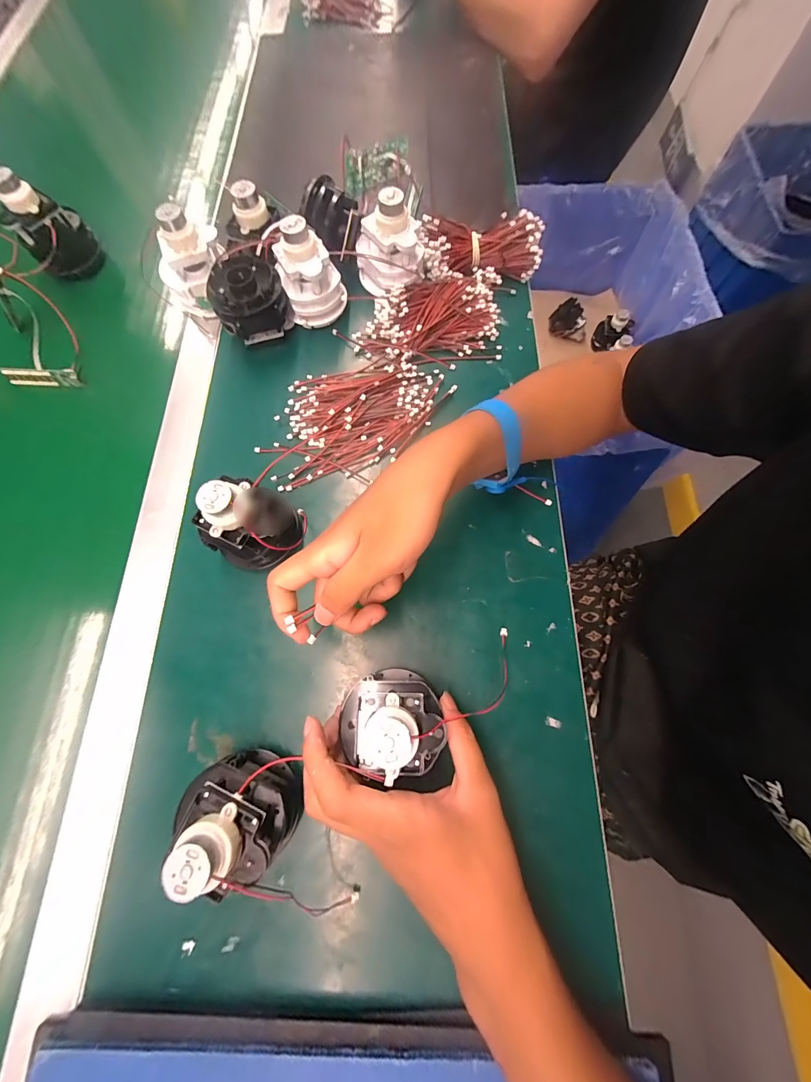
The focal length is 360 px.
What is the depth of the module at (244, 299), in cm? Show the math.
Opposite edges: (232, 254), (268, 341)
Physical size ≈ 9.6 cm
Size in pixels = √((268 - 232)² + (341 - 254)²) = 94 px
Distance = focal length · physical size / size in pixels = 360 · 9.6 / 94 = 36.8 cm
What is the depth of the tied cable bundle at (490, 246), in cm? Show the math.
Opposite edges: (422, 234), (544, 225)
Physical size ≈ 13.3 cm
Size in pixels = √((544 - 422)² + (234 - 225)²) = 122 px
Distance = focal length · physical size / size in pixels = 360 · 13.3 / 122 = 39.2 cm
